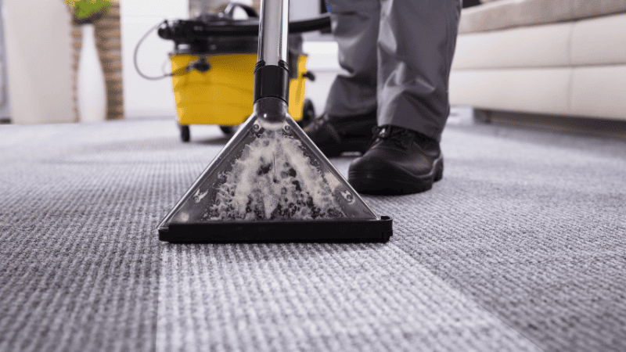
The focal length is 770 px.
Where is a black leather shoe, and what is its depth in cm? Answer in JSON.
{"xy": [397, 163], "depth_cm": 114.8}
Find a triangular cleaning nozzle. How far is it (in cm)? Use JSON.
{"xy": [271, 190], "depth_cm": 85.6}
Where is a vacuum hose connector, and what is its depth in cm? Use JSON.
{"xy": [271, 80], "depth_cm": 85.7}
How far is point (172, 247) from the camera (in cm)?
85.2
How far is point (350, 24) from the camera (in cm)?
152.0
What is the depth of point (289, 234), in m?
0.853
